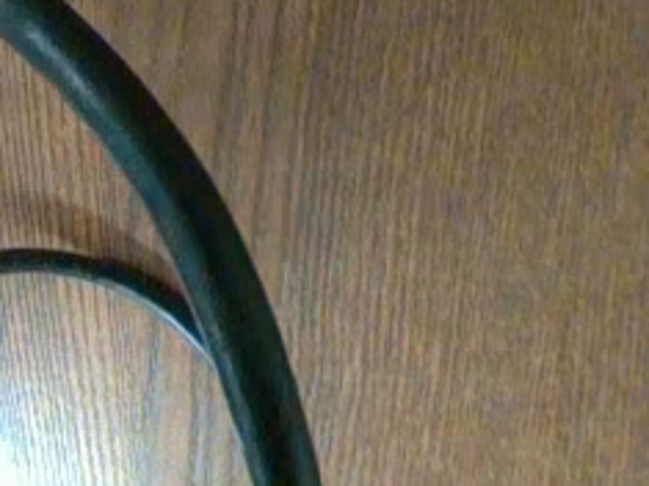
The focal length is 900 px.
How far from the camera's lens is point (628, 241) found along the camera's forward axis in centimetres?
19.9

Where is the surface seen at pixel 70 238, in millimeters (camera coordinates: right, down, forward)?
(-57, -1, 201)

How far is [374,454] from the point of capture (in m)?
0.22

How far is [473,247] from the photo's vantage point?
20.0 centimetres

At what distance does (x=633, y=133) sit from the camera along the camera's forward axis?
191 mm

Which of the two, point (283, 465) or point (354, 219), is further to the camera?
point (354, 219)

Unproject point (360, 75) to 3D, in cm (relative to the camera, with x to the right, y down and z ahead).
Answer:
(0.7, -3.5, 18.8)

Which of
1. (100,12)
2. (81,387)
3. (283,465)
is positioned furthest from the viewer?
(81,387)

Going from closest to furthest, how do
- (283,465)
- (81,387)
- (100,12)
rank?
(283,465), (100,12), (81,387)

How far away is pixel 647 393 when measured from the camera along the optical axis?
0.21m

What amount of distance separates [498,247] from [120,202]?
0.08 m

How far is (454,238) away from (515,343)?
30mm

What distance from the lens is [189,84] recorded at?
0.19m

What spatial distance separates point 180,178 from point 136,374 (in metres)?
0.14

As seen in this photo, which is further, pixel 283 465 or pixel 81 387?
pixel 81 387

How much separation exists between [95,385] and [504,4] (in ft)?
0.41

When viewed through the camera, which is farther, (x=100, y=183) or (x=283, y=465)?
(x=100, y=183)

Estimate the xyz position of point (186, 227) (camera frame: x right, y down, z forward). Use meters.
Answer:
(-0.012, -0.001, 0.081)

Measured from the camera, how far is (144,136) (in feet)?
0.27

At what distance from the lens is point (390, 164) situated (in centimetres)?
19.4

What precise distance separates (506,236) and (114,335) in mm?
92

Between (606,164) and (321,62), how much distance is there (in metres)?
0.07

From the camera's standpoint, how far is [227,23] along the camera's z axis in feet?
0.60
